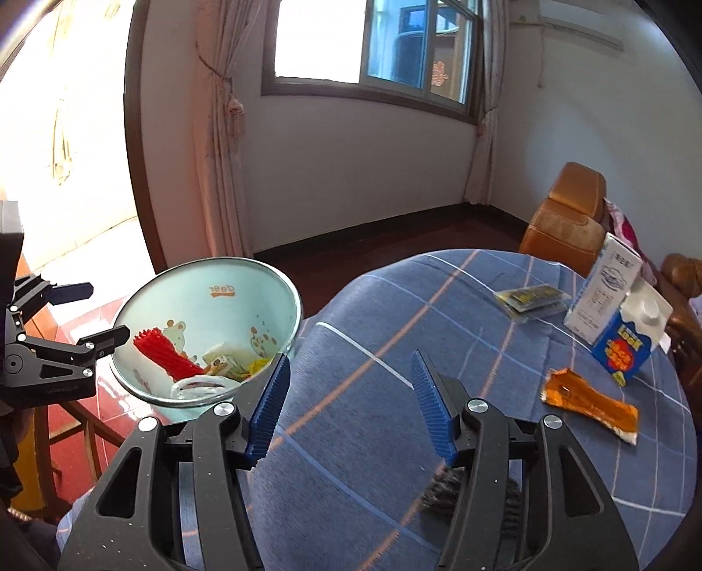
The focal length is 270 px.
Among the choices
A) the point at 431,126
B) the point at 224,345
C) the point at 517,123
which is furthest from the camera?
the point at 517,123

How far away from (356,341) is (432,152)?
74.10 inches

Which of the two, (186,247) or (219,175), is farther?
(186,247)

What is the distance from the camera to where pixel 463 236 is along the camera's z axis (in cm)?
192.4

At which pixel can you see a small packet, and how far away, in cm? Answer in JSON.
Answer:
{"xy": [531, 299], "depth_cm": 27.0}

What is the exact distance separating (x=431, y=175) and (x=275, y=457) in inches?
79.91

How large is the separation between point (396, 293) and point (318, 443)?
17.1 centimetres

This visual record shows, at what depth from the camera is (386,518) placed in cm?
11.1

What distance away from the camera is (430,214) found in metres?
2.042

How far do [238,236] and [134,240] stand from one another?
134.2 centimetres

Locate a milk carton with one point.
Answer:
[614,308]

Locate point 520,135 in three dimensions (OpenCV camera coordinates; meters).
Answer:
(1.531, -1.341, 1.745)

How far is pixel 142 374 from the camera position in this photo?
0.242 metres

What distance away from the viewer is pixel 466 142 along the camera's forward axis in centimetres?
186.1

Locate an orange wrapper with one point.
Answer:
[588,406]

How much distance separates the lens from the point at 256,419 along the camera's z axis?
7.3 centimetres

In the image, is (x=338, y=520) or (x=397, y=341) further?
(x=397, y=341)

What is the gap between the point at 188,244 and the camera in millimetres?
1005

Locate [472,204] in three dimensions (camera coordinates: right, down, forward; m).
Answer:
(1.174, -0.781, 2.255)

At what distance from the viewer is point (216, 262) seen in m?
0.330
